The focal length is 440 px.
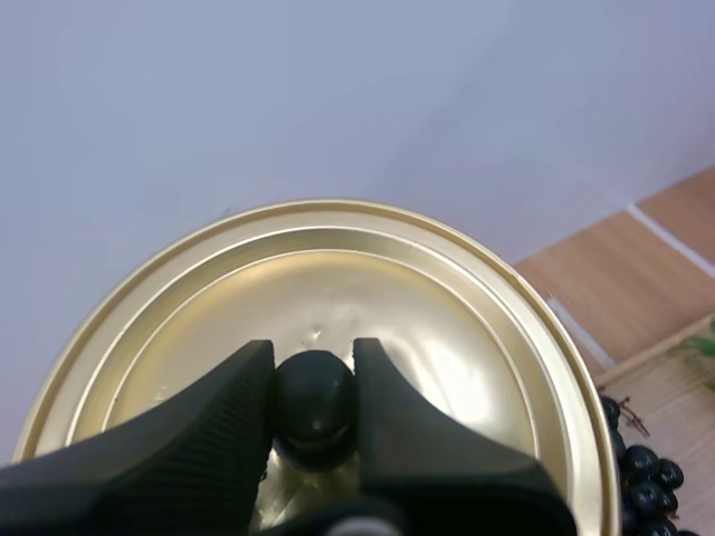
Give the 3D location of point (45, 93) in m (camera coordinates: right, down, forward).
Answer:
(-0.138, -0.075, 0.185)

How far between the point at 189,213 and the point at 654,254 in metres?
0.477

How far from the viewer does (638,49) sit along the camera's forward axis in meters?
0.337

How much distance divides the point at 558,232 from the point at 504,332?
398mm

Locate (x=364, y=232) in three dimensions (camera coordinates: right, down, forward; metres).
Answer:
(0.000, -0.012, 0.152)

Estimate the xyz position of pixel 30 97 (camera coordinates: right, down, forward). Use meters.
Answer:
(-0.144, -0.073, 0.184)

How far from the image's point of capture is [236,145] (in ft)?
0.798

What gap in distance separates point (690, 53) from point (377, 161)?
0.303m

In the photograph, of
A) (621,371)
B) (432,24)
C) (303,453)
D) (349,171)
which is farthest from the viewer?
(621,371)

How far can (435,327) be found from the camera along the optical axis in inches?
5.75

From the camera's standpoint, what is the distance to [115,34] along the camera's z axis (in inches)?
7.14

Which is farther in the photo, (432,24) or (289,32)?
(432,24)

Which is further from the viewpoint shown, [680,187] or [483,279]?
[680,187]

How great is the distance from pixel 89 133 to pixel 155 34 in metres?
0.057

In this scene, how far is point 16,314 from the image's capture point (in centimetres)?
25.5

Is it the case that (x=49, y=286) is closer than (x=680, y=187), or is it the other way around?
(x=49, y=286)

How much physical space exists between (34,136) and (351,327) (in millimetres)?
173

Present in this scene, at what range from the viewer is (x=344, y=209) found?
0.154 meters

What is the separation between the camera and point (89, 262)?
25.4cm

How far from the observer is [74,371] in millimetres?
129

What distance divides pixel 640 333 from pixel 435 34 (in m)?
0.352

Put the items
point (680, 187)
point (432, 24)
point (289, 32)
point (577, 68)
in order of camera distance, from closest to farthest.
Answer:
point (289, 32)
point (432, 24)
point (577, 68)
point (680, 187)

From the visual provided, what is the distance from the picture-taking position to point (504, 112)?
31.9 cm
